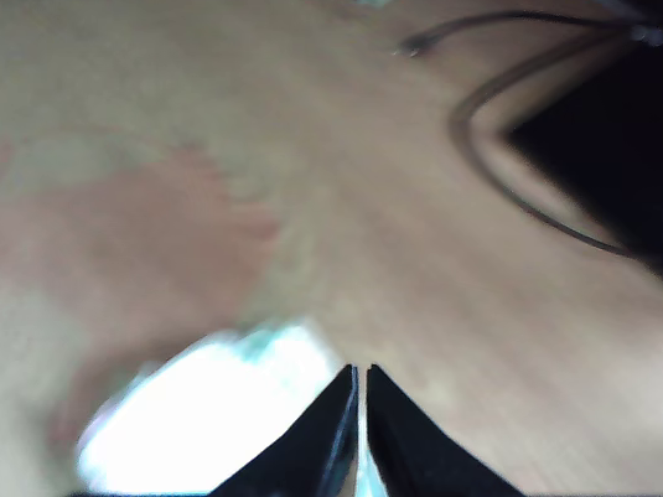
**Please tell me the depth of point <459, 200> as seen from the camera. Reply in plain English.**
Point <459, 200> sits 36.9cm from the camera.

**Estimate the camera's range to point <447, 365>. Reply in plain English.**
Point <447, 365> is at a depth of 31.8cm.

**Looking at this photo, is point <361, 307> farther from the camera than point <77, 171>?**
no

**hey which is further back, point <72, 327> or point <130, 5>
Reply in plain English.**
Between point <72, 327> and point <130, 5>, the object deeper in the scene is point <130, 5>.

**What distance separates point <151, 206> from the camera? Reply in plain English.**
The image puts point <151, 206> at a depth of 38.4cm.

**Tell me the distance between point <130, 5> and point <72, 327>. Reply in plain English.**
The Euclidean distance from point <130, 5> to point <72, 327> measures 27.9cm.

